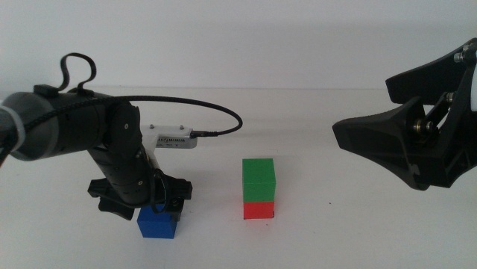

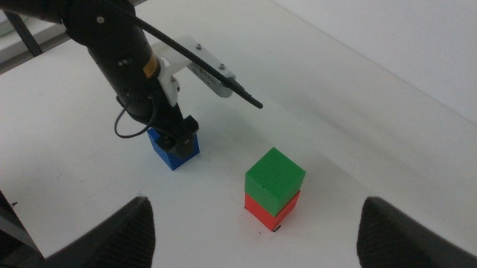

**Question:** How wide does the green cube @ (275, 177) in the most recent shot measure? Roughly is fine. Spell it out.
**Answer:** Six centimetres

